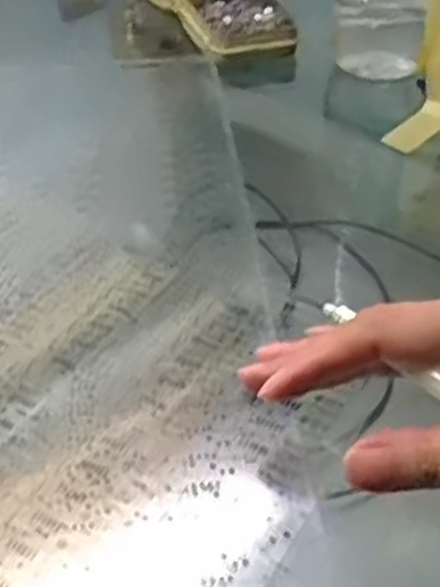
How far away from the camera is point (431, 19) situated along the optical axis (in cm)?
48.8

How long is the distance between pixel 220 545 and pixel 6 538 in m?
0.070

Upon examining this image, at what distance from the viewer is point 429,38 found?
494mm

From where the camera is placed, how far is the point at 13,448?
0.301m

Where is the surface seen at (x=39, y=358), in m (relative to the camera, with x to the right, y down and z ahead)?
(-0.073, 0.027, 0.340)

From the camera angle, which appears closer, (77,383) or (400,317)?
(400,317)

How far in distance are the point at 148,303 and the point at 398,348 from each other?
0.417 ft

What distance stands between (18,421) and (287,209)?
1.310ft

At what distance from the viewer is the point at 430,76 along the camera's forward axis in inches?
19.85

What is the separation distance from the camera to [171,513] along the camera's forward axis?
278 millimetres

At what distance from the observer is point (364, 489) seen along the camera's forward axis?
0.924 feet

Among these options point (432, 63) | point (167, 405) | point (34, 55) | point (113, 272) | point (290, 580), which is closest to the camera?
point (290, 580)

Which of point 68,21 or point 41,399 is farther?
point 68,21

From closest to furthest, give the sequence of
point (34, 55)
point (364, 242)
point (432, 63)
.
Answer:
point (432, 63), point (364, 242), point (34, 55)

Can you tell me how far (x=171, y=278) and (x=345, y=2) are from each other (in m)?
0.253

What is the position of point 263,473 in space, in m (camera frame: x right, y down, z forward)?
(0.015, 0.063, 0.292)

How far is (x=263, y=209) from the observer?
0.684m

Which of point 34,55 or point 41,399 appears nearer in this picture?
point 41,399

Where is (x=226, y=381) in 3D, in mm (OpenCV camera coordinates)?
(3, 34, 326)

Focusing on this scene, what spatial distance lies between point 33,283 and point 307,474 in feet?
0.516

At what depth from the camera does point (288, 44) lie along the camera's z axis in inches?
22.25

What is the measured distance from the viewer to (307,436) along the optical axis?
1.008 feet

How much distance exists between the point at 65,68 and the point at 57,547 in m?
0.613
